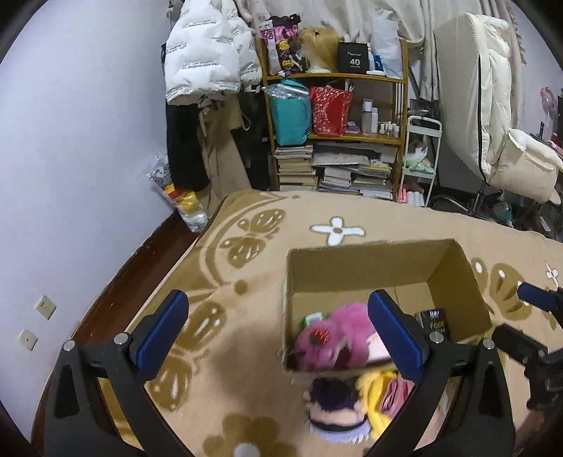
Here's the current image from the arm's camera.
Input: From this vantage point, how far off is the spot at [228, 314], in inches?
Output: Roughly 12.5 inches.
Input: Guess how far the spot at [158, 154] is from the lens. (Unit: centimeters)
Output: It's about 101.3 centimeters away.
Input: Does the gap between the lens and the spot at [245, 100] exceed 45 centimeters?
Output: Yes.
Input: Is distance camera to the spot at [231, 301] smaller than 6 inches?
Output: No.
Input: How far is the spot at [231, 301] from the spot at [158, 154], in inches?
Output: roughly 41.0 inches
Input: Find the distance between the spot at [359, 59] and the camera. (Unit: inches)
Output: Roughly 28.2 inches from the viewpoint.
